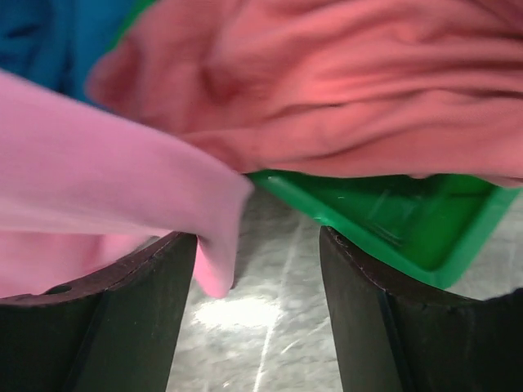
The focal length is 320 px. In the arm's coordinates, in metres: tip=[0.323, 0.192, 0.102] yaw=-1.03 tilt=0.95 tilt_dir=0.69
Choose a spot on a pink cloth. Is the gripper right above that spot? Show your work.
Pink cloth: at (87, 173)
Spot straight below the gripper: (286, 226)
Gap right in the picture ≈ -0.050 m
Gap up in the picture ≈ 0.024 m
Picture right, in the arm's axes = (cos(yaw), sin(yaw)) = (cos(-1.03), sin(-1.03)) = (0.515, -0.857)
Picture up, in the arm's axes = (-sin(yaw), cos(yaw)) = (0.857, 0.515)
Move = gap right · picture right + gap up · picture up = -0.050 · (0.515, -0.857) + 0.024 · (0.857, 0.515) = (-0.005, 0.055) m
Target = tip + move = (0.323, 0.192) + (-0.005, 0.055) = (0.318, 0.247) m
Length of the move = √((-0.005)² + 0.055²) = 0.055 m
Lined up (within 0.02 m)? 0.055 ≥ 0.02, so no
